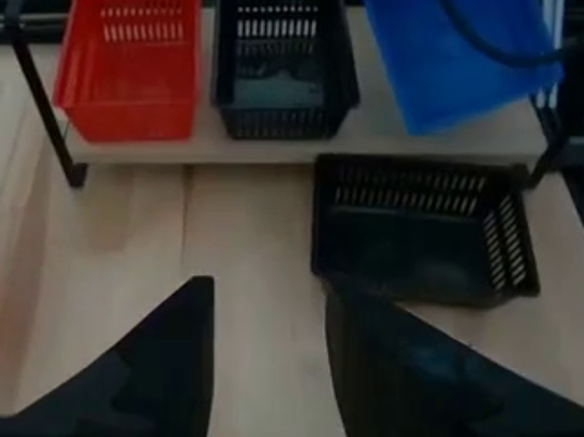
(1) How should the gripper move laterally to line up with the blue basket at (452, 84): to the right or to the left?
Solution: right
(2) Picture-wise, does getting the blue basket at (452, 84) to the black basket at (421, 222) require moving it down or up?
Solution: down
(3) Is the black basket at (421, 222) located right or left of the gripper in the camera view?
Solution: right
